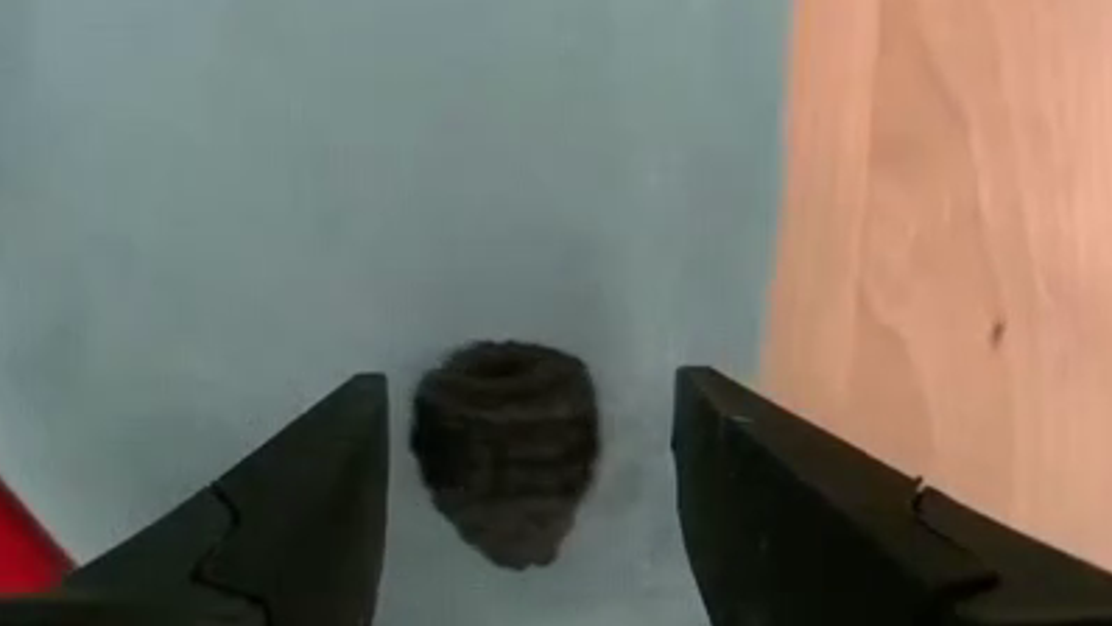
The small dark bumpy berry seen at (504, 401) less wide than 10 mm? No
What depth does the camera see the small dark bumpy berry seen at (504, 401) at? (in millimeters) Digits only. 99
